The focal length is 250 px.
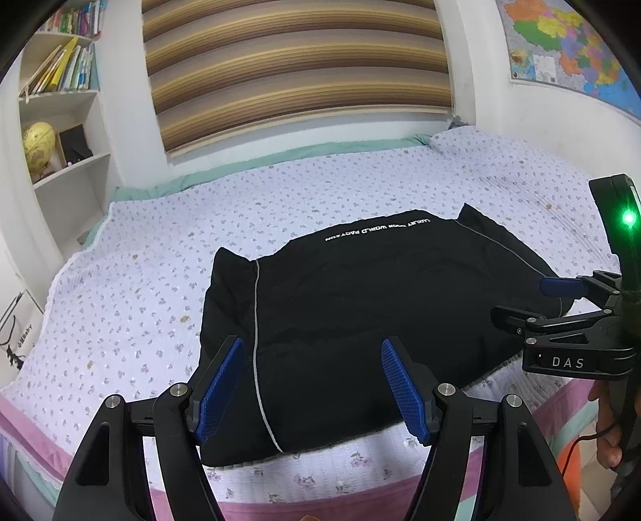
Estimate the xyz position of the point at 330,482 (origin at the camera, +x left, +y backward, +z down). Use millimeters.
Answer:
(-12, -161, 189)

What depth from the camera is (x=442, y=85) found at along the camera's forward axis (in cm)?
85.1

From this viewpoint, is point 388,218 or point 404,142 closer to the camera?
point 388,218

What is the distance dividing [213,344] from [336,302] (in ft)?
0.496

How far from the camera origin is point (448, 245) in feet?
1.042

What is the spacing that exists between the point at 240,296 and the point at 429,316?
24.6cm

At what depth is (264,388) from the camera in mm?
193

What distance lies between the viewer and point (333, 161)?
3.084 feet

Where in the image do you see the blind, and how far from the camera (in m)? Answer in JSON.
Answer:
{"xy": [296, 67], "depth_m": 0.771}

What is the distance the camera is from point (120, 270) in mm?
567

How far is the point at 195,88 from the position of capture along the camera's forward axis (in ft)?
2.430

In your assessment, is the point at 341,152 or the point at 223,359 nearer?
the point at 223,359

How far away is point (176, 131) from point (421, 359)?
118.1 centimetres

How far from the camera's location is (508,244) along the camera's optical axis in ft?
1.093

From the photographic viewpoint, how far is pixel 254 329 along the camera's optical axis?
0.275m

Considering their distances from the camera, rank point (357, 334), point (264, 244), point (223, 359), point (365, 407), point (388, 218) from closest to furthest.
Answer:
point (223, 359) < point (365, 407) < point (357, 334) < point (388, 218) < point (264, 244)

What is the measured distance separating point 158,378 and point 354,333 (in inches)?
11.65

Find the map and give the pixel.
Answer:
[568, 52]

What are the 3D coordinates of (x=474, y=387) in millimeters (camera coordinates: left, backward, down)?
(-182, -219, 133)
